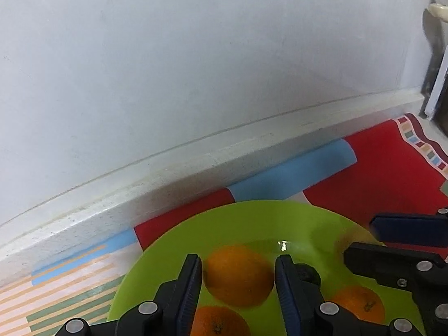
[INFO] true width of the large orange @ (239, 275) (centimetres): 3.2
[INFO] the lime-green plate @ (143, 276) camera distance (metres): 0.158
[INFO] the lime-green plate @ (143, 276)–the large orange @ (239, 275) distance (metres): 0.086
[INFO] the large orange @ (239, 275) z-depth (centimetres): 10.6
